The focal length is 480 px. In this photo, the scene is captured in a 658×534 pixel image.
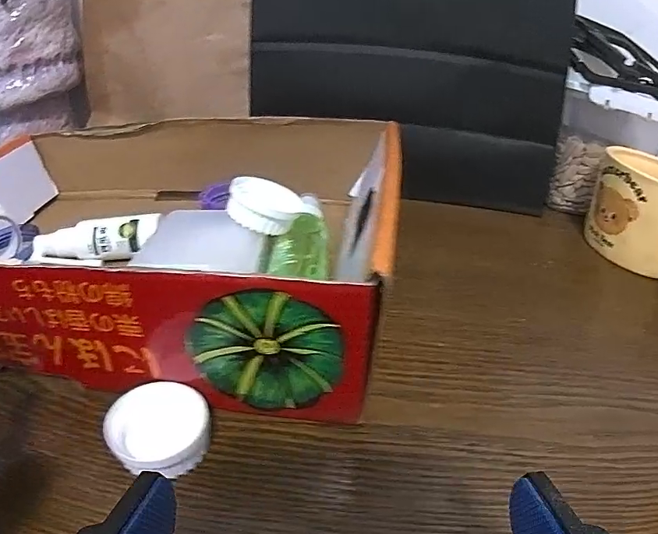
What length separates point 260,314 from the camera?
15.7 centimetres

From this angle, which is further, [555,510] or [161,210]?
[161,210]

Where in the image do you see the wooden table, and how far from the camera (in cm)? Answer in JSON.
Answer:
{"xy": [428, 405], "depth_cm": 19.5}

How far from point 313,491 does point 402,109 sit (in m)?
0.297

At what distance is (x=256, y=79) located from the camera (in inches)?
14.43

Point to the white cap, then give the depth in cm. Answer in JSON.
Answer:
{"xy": [157, 425], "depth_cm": 16.3}

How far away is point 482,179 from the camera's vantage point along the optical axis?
0.373m

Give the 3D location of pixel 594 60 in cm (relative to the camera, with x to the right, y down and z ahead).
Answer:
(21.2, -17.9, 32.4)

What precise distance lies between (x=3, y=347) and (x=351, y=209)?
0.245 meters

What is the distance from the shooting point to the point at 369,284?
14.8cm

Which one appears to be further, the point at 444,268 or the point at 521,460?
the point at 444,268

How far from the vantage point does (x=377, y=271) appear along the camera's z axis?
0.152 meters

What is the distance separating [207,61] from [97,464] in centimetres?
35.5

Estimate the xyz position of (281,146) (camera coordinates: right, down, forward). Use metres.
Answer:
(-0.036, -0.092, 0.354)

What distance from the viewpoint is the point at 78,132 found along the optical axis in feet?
1.192

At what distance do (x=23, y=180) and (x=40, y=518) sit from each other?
318 millimetres

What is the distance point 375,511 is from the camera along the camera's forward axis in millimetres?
150

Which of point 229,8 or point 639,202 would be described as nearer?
point 639,202

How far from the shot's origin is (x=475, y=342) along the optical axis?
0.760ft
